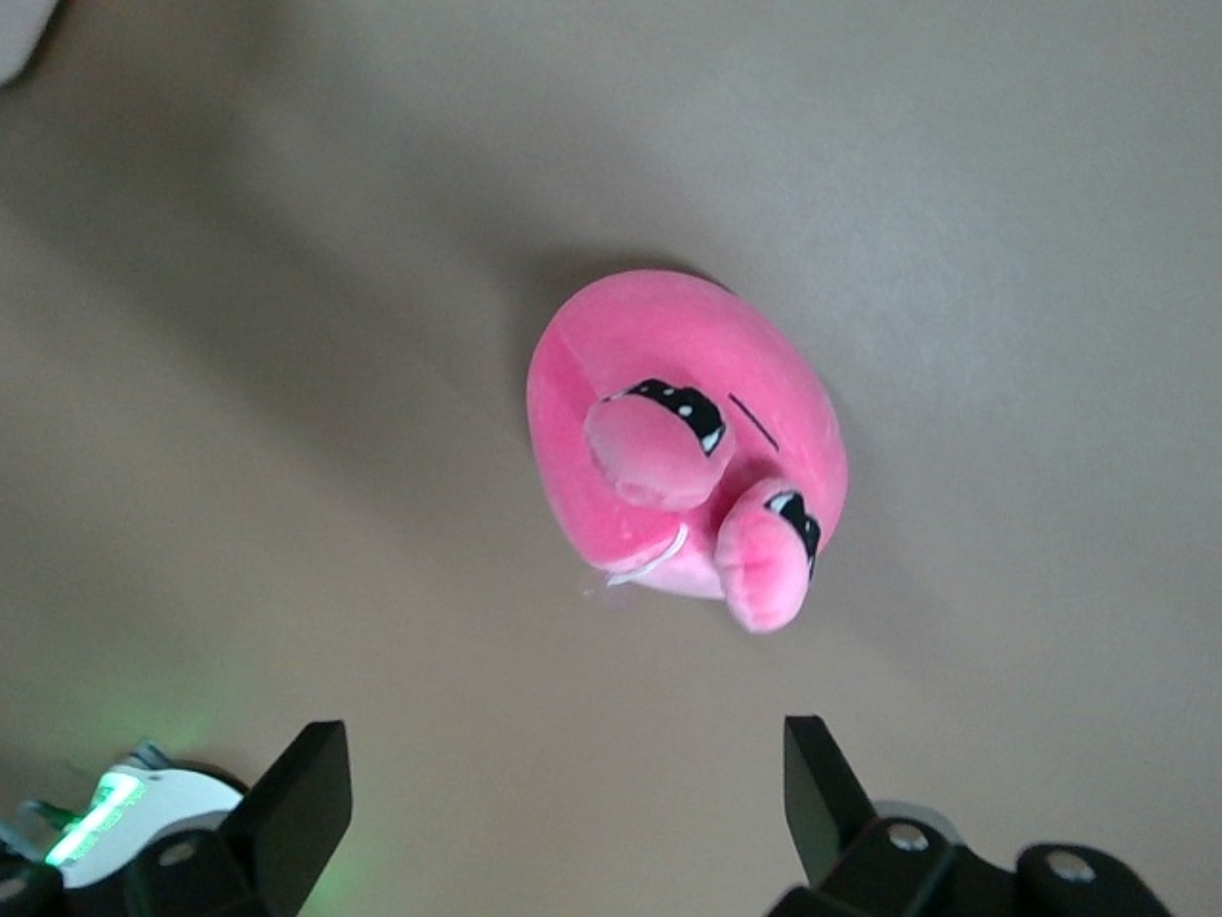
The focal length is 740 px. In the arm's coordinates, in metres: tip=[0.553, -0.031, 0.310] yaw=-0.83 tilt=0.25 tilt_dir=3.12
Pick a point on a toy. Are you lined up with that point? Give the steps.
Toy: pixel (684, 430)
Spot straight below the gripper: (679, 410)
Gap right in the picture ≈ 0.016 m
Gap up in the picture ≈ 0.035 m (as if seen from straight overhead; perspective puts the point's pixel below the landing spot)
Picture right, in the arm's axes = (cos(yaw), sin(yaw)) = (cos(-0.83), sin(-0.83)) = (0.675, -0.738)
Picture up, in the arm's axes = (-sin(yaw), cos(yaw)) = (0.738, 0.675)
Move = gap right · picture right + gap up · picture up = 0.016 · (0.675, -0.738) + 0.035 · (0.738, 0.675) = (0.037, 0.012) m
Target = tip + move = (0.553, -0.031) + (0.037, 0.012) = (0.590, -0.019) m
Length of the move = √(0.037² + 0.012²) = 0.039 m
Lined up (within 0.02 m)? 0.039 ≥ 0.02, so no
